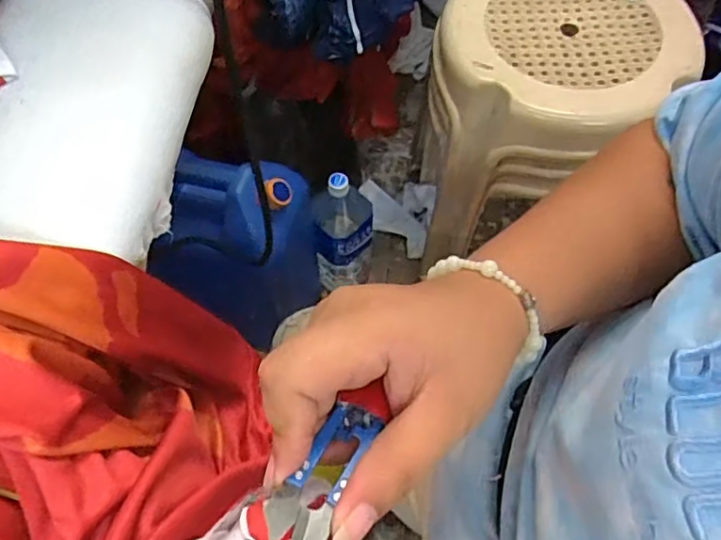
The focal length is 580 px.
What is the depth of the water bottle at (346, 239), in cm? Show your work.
Opposite edges: (340, 172), (346, 285)
Physical size ≈ 20.1 cm
Apparent size = √((346 - 340)² + (285 - 172)²) = 113 px
Distance = focal length × physical size / apparent size = 580 × 20.1 / 113 = 103.2 cm
